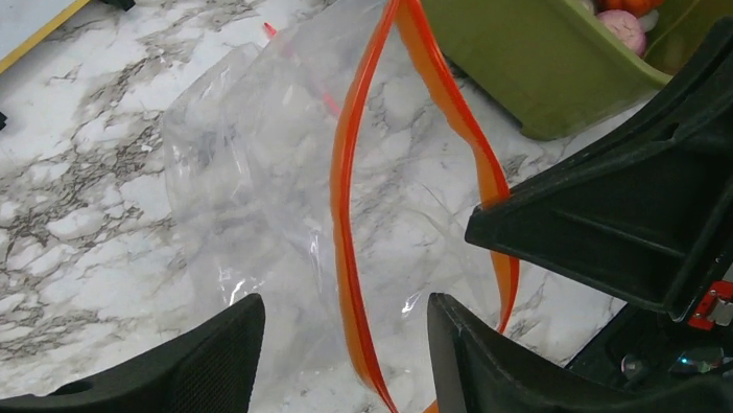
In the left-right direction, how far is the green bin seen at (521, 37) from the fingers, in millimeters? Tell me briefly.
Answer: Best guess: 147 mm right.
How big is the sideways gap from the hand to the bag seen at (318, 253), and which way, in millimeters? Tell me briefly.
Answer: Something like 36 mm left.
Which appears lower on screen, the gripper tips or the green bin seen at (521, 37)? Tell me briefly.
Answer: The gripper tips are lower in the picture.
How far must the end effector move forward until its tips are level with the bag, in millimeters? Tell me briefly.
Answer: Close to 181 mm.
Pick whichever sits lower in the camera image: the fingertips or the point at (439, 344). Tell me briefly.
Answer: The point at (439, 344) is lower in the camera image.
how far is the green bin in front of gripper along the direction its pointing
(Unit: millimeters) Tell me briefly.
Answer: Approximately 316 mm.
